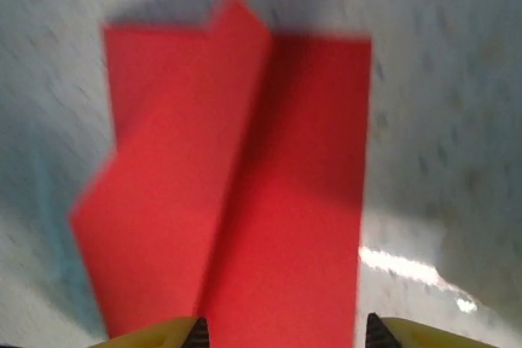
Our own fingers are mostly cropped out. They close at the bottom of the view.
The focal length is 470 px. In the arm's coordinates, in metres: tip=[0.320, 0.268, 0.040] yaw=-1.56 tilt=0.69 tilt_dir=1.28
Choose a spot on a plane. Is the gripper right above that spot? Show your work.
Plane: pixel (243, 196)
Where the gripper would land: (362, 279)
Offset right in the image ≈ -0.038 m
Offset up in the image ≈ 0.014 m
Image right, in the arm's axes = (cos(yaw), sin(yaw)) = (cos(-1.56), sin(-1.56)) = (0.011, -1.000)
Image up, in the arm's axes = (-sin(yaw), cos(yaw)) = (1.000, 0.011)
Move = offset right × image right + offset up × image up = -0.038 × (0.011, -1.000) + 0.014 × (1.000, 0.011) = (0.014, 0.038) m
Target = tip + move = (0.320, 0.268) + (0.014, 0.038) = (0.334, 0.306) m
Length of the move = √(0.014² + 0.038²) = 0.040 m
Lined up (within 0.02 m)? 0.040 ≥ 0.02, so no
